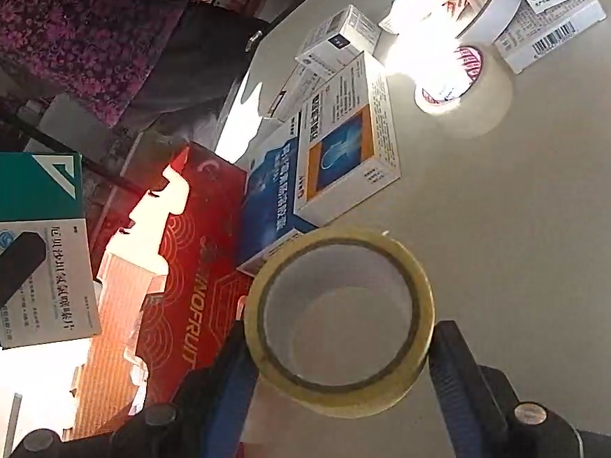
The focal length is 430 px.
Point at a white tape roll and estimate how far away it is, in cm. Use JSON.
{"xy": [468, 100], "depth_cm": 22.5}
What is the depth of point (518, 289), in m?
0.179
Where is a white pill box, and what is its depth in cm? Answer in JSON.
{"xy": [347, 140], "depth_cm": 28.9}
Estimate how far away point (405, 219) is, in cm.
25.5
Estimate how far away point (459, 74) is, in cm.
23.4
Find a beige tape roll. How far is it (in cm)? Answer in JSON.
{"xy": [324, 261], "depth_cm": 11.8}
